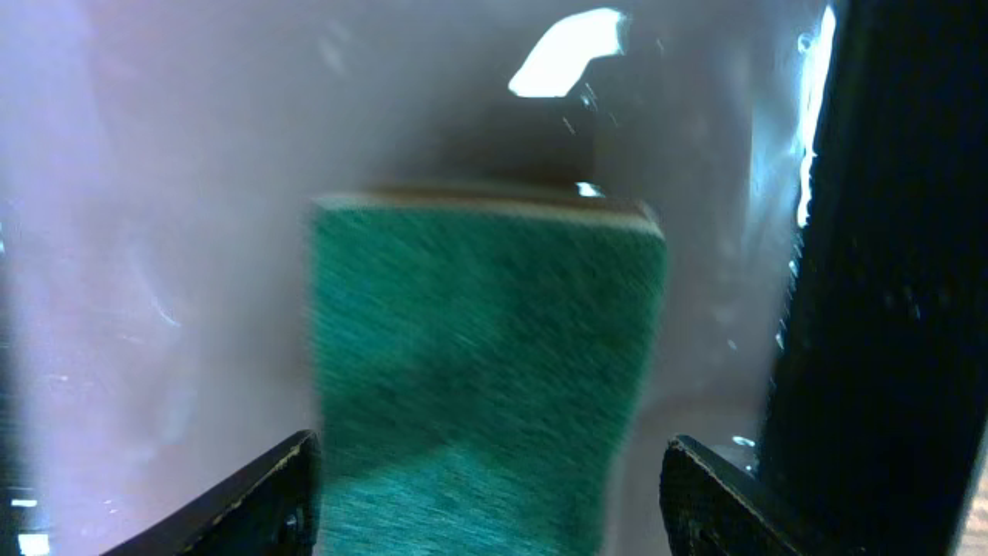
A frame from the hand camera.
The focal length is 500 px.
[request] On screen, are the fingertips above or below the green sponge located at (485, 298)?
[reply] In the picture, the fingertips are below the green sponge located at (485, 298).
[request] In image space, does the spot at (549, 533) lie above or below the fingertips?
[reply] The spot at (549, 533) appears below the fingertips in the photo.
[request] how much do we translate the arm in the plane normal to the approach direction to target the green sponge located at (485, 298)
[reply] About 0.0 cm left and 3.6 cm up.
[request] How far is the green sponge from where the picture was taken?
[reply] The camera is 7.7 cm from the green sponge.
